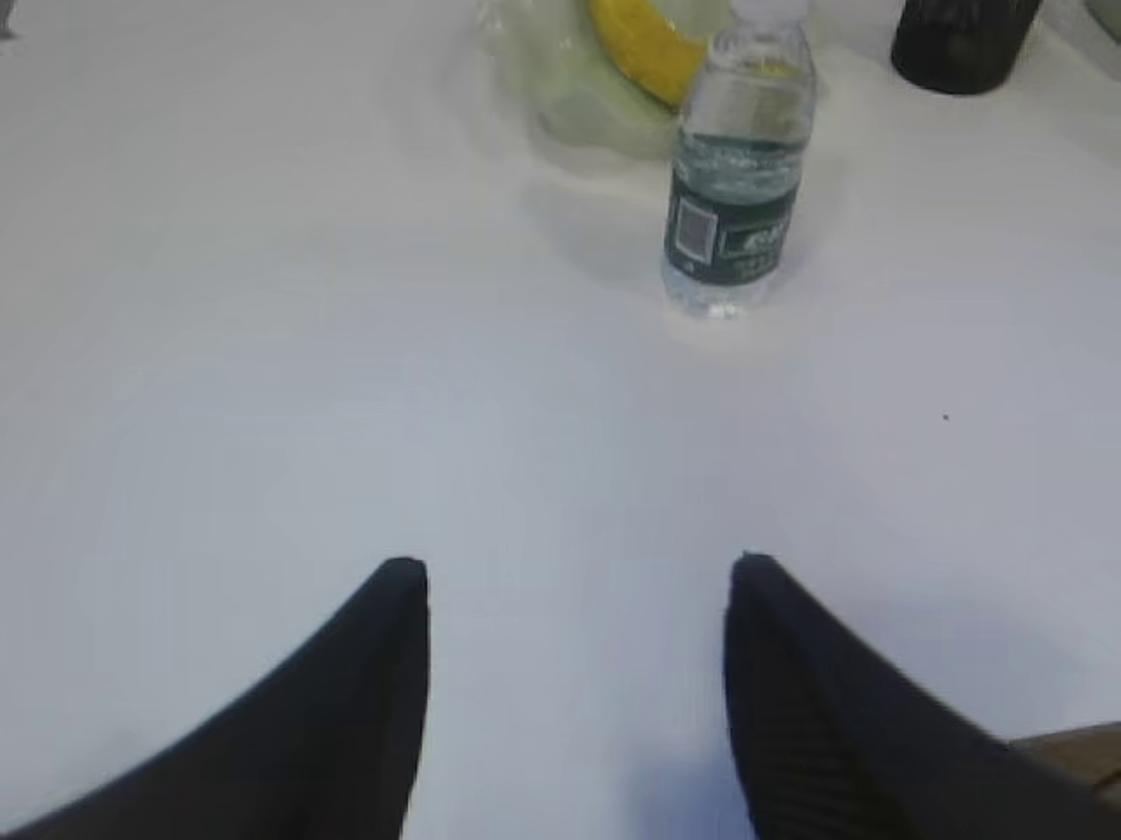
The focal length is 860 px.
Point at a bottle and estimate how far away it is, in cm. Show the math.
Position in the image: (754, 95)
Opposite edges: (677, 146), (800, 165)
Span in pixels = sqrt((800 - 677)**2 + (165 - 146)**2) = 124 px
True span ~ 5.4 cm
Depth = focal length * true span / span in pixels = 860 * 5.4 / 124 = 37.5 cm
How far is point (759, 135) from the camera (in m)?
0.359
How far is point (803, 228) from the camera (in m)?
0.493
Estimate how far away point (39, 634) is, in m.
0.352
